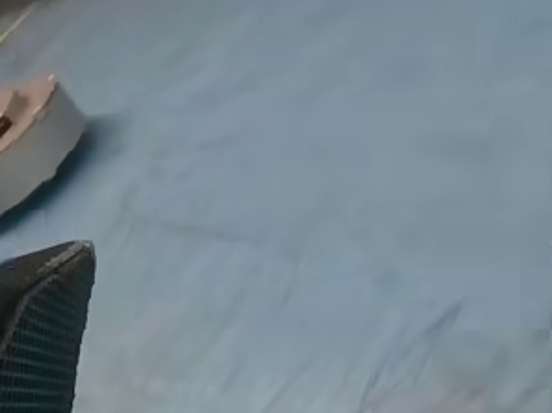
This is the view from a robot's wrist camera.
1. Of the puck at 0,149 and the surface at 316,350, which has the smaller depth?
A: the surface at 316,350
B: the puck at 0,149
A: the surface at 316,350
2. Depth to the surface at 218,71, please.
A: 13.6 in
B: 8.5 in
A: 13.6 in
3. Which is the far one, the surface at 231,365 or the surface at 71,211?
A: the surface at 231,365
B: the surface at 71,211
B: the surface at 71,211
4. Which one is more in the foreground, the surface at 547,402 or the surface at 512,149?
A: the surface at 547,402
B: the surface at 512,149
A: the surface at 547,402
5. Please tell me the depth of the surface at 153,97 as seen from the camera.
A: 14.4 in
B: 28.6 in
A: 14.4 in
